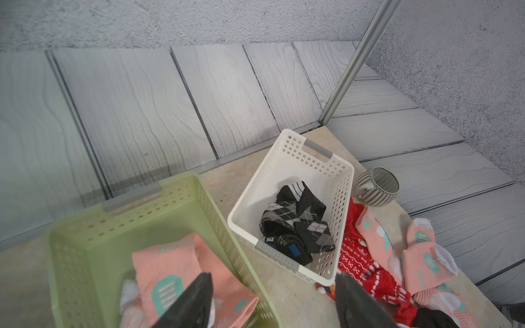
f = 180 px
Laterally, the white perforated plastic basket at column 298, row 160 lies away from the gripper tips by 3.2 in right.
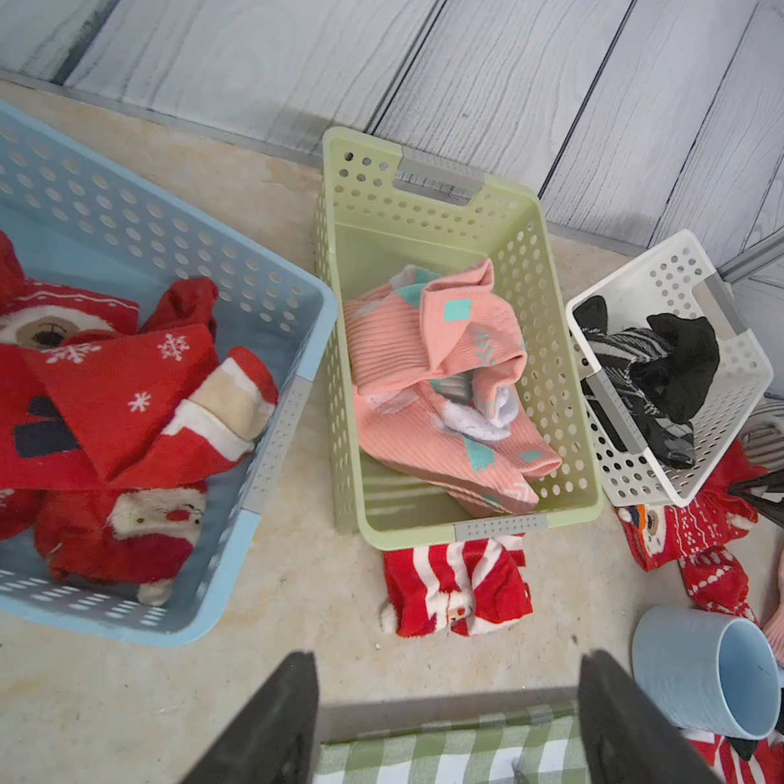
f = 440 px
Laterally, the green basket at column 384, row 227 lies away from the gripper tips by 1.9 in left.
